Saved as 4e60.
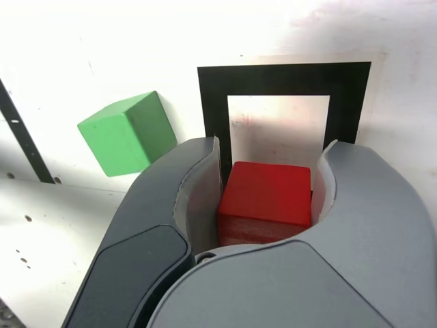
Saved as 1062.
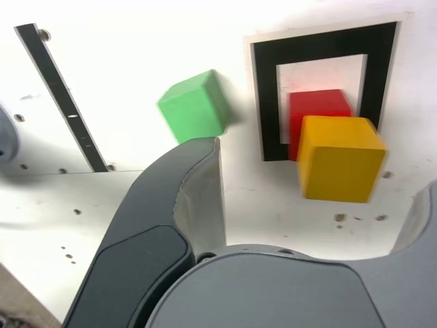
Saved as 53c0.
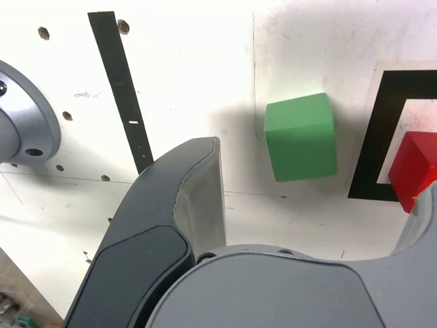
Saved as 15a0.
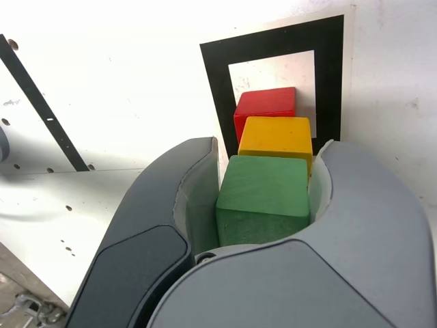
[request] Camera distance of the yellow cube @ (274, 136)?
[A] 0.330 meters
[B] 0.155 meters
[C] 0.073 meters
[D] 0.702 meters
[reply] B
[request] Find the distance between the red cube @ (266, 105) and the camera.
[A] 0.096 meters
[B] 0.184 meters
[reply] B
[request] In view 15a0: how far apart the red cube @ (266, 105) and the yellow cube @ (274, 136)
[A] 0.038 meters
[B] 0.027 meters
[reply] A
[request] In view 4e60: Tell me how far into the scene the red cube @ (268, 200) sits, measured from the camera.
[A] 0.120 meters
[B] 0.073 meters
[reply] A
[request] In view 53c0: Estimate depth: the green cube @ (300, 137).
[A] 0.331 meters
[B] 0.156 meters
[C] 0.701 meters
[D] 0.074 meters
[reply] B
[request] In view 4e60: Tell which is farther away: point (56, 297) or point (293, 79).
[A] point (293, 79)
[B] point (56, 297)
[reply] B
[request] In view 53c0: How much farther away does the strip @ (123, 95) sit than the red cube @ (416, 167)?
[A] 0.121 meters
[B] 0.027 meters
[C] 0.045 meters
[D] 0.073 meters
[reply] C
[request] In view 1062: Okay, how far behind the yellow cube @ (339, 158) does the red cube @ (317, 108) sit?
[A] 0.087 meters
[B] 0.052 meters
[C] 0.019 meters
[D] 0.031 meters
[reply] D
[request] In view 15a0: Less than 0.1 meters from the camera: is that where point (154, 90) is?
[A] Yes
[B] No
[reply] B
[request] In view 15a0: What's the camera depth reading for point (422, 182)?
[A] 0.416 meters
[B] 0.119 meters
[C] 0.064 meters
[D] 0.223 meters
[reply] D
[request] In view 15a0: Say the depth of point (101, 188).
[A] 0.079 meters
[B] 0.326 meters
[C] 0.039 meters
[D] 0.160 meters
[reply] B
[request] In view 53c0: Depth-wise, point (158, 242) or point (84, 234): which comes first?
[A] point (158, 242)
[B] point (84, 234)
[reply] A
